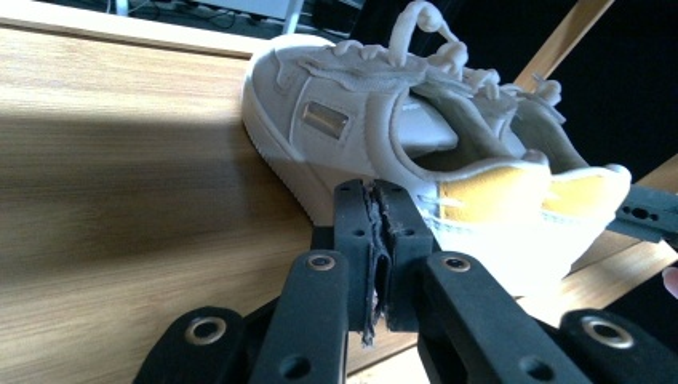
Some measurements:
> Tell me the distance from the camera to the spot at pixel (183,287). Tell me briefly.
The spot at pixel (183,287) sits about 4.3 in away.
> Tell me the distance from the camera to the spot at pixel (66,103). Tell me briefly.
The spot at pixel (66,103) sits about 5.6 in away.
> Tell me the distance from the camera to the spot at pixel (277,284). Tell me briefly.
The spot at pixel (277,284) sits about 4.9 in away.
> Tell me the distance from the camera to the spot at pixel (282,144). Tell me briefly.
The spot at pixel (282,144) sits about 5.2 in away.
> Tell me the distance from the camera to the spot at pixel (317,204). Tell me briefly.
The spot at pixel (317,204) sits about 5.1 in away.
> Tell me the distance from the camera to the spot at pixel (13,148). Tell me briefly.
The spot at pixel (13,148) sits about 4.7 in away.
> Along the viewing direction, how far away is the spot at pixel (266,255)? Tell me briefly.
Depth: 5.1 in.
